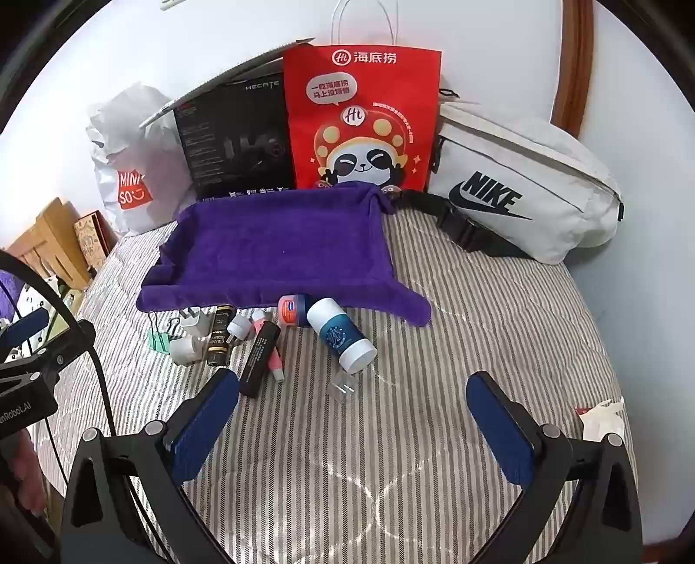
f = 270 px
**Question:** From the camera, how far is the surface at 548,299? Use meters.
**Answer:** 0.307

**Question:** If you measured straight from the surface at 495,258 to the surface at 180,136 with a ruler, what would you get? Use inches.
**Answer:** 22.5

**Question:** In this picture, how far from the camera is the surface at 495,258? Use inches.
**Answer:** 14.2

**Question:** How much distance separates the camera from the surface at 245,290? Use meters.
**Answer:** 0.282

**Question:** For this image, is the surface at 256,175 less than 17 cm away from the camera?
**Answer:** No.

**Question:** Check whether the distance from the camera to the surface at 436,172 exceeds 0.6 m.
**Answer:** No.

